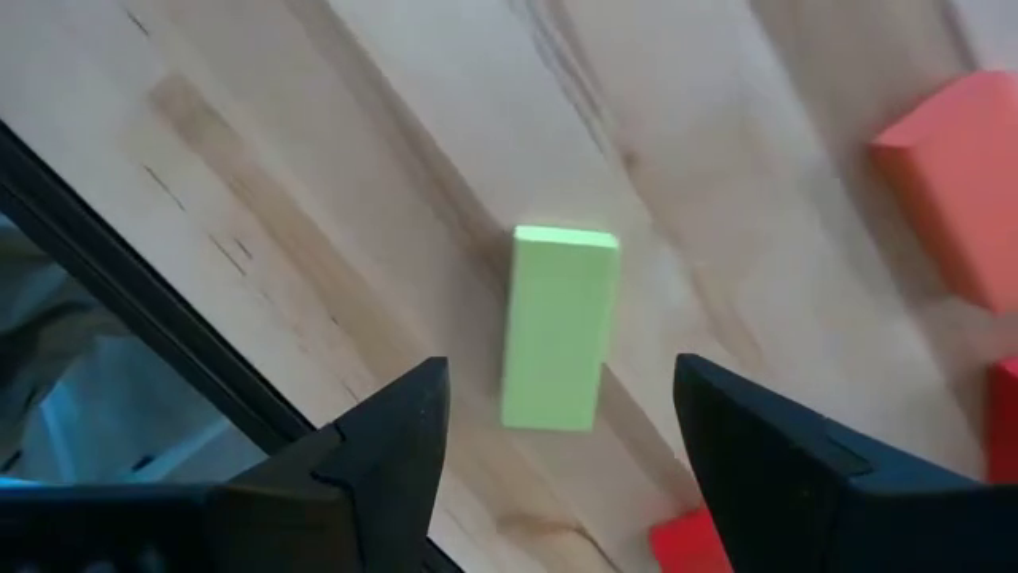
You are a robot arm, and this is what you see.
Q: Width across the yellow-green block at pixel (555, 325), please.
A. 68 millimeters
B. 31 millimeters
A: B
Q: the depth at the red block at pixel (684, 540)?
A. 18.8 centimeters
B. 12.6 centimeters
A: A
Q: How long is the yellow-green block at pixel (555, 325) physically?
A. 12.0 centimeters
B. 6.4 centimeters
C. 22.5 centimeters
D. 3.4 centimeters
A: B
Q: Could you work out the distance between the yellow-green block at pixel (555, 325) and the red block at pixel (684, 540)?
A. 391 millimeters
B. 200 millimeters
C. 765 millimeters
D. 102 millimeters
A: D
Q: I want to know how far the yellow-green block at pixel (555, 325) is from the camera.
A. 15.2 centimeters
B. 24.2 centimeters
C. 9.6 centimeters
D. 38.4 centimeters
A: A
